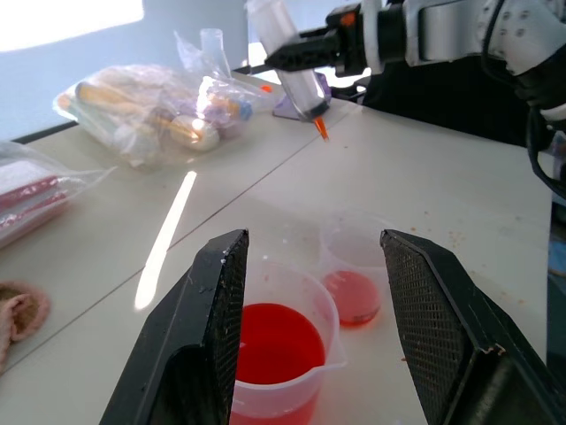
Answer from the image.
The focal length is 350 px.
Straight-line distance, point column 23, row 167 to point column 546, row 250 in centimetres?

67.6 centimetres

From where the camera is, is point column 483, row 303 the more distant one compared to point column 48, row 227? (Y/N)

N

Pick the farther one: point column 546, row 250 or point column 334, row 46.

Point column 546, row 250

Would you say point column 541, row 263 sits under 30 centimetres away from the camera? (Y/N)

N

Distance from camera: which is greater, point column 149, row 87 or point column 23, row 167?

Point column 149, row 87

